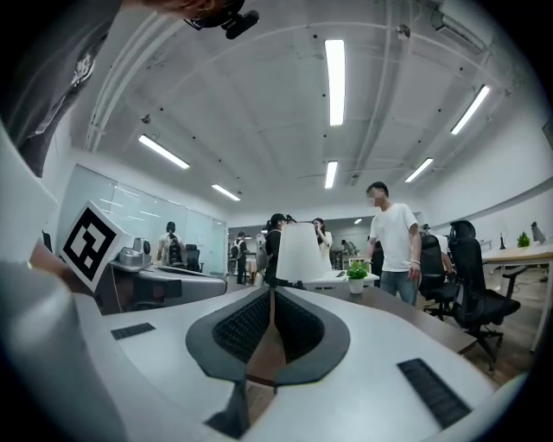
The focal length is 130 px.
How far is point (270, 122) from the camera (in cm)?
233.7
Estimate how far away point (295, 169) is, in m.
3.91
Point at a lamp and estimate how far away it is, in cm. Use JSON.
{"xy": [300, 262], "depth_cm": 35.7}
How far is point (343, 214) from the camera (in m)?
4.35
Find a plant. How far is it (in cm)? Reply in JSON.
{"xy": [358, 270], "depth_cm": 71.8}
